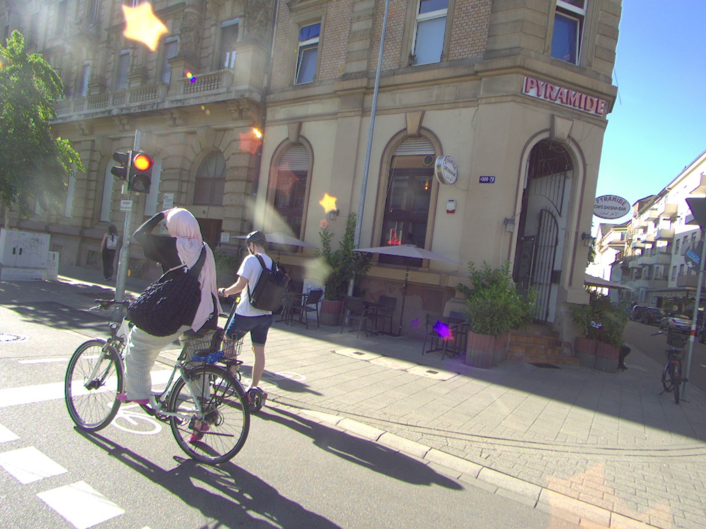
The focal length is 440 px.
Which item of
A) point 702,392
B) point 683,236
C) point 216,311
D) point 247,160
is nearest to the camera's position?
point 216,311

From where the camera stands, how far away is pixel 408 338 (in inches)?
419

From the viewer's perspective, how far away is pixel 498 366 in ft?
27.7

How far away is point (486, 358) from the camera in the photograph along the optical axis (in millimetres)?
8005

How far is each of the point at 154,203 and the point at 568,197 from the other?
1504cm

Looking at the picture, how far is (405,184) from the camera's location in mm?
12670

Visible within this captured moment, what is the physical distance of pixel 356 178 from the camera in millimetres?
12001

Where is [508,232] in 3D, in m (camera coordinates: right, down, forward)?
(3.48, -0.70, 9.62)

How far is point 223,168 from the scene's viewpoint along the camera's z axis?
1555 centimetres

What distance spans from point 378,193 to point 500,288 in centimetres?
414

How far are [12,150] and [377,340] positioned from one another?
12.2 meters

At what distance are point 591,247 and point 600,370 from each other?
8.91 feet

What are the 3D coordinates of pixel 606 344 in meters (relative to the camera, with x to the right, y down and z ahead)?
(5.70, 1.72, 9.53)

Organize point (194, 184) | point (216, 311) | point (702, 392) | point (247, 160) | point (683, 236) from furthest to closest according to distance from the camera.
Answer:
point (683, 236)
point (194, 184)
point (247, 160)
point (702, 392)
point (216, 311)

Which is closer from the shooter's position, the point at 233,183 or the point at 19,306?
the point at 19,306

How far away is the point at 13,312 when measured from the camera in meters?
8.67

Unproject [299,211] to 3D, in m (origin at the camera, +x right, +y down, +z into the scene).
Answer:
(-1.60, -1.53, 13.31)

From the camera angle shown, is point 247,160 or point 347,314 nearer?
point 347,314

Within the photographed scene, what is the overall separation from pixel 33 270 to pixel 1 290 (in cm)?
308

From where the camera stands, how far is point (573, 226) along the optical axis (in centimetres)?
1021

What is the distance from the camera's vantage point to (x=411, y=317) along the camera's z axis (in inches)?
425

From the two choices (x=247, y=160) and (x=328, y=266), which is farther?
(x=247, y=160)

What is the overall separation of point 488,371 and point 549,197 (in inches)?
216
